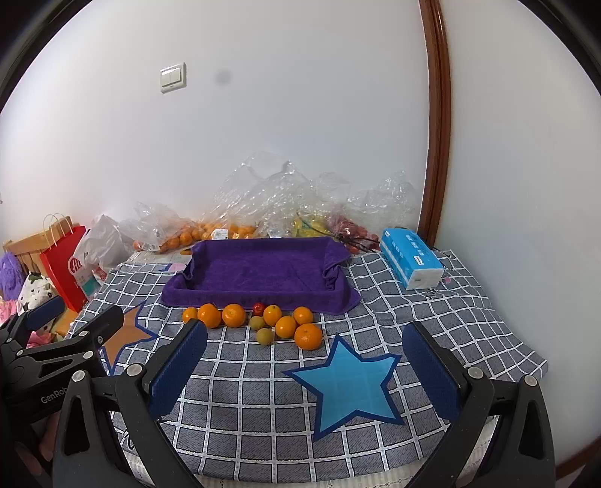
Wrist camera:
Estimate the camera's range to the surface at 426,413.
0.221 m.

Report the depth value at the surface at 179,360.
0.078 m.

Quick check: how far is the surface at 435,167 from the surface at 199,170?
0.725 m.

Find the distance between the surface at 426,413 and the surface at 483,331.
0.214 m.

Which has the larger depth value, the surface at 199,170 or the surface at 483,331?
The surface at 199,170.

